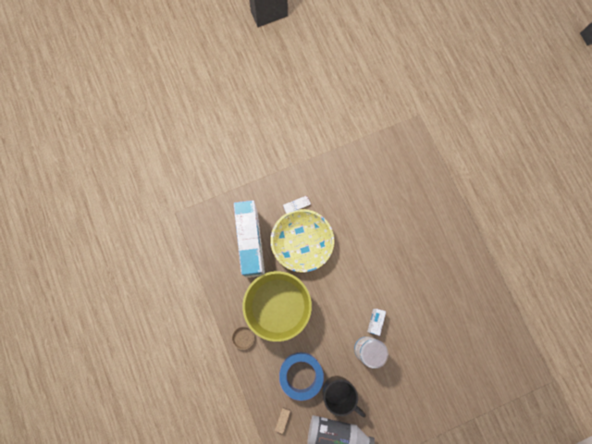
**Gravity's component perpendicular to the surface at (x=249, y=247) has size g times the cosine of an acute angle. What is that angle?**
0 degrees

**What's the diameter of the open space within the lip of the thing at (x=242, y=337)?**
6 centimetres

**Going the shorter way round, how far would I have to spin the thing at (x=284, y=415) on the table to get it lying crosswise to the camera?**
71 degrees

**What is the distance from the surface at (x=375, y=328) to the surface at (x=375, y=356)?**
10 centimetres

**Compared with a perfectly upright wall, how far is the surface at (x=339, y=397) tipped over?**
89 degrees

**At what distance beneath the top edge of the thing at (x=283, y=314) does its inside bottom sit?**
10 centimetres

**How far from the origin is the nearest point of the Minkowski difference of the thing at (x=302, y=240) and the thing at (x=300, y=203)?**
2 centimetres

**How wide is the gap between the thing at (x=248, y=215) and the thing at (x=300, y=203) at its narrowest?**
7 centimetres

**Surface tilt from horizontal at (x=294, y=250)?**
0 degrees

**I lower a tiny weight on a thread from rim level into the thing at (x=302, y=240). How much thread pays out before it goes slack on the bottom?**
5 centimetres

